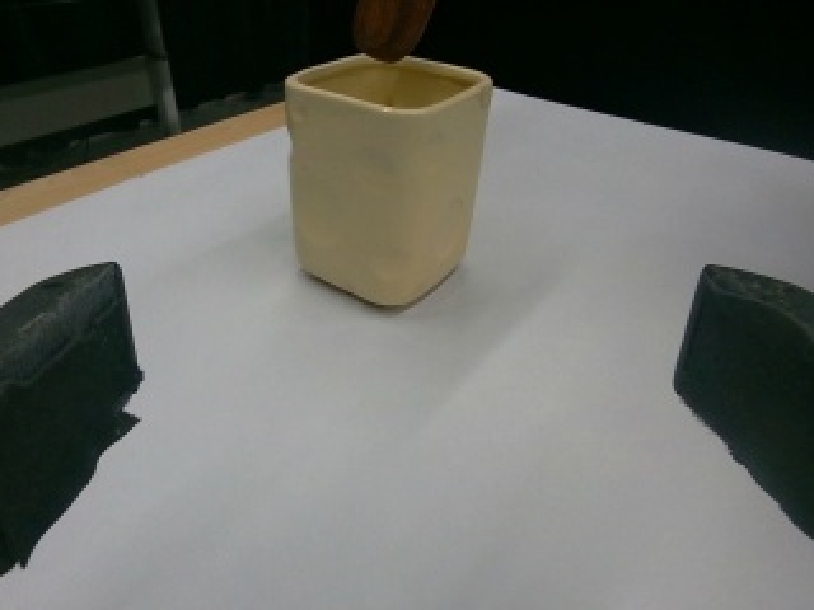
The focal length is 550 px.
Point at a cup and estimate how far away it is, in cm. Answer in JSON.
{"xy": [387, 179], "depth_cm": 24.5}
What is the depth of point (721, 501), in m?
0.209
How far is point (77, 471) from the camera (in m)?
0.071
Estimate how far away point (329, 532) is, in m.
0.193
